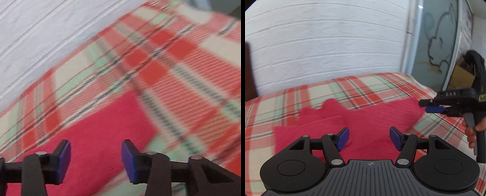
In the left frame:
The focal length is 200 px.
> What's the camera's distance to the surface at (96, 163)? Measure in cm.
20.5
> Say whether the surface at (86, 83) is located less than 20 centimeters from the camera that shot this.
no
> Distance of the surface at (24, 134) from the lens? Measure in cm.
31.7
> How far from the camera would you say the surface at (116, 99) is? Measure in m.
0.255
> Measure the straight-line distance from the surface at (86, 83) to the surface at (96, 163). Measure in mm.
148
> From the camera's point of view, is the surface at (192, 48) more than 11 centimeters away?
yes
